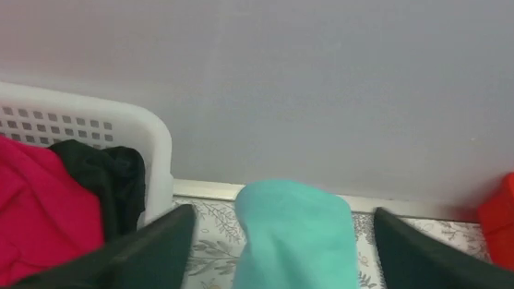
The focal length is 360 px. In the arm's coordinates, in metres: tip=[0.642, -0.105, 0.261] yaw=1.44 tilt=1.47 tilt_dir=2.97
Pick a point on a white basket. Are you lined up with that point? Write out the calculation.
White basket: pixel (36, 116)
Going straight down, the gripper lands at: (259, 242)
Offset right in the picture ≈ -0.160 m
Offset up in the picture ≈ 0.126 m
Picture right, in the arm's axes = (cos(yaw), sin(yaw)) = (cos(1.44), sin(1.44)) = (0.130, 0.991)
Picture up, in the arm's axes = (-sin(yaw), cos(yaw)) = (-0.991, 0.130)
Move = offset right × picture right + offset up × picture up = -0.160 × (0.130, 0.991) + 0.126 × (-0.991, 0.130) = (-0.146, -0.142) m
New position = tip + move = (0.642, -0.105) + (-0.146, -0.142) = (0.496, -0.247) m
Length of the move = √((-0.146)² + (-0.142)²) = 0.204 m
Lined up (within 0.02 m)? 0.204 ≥ 0.02, so no
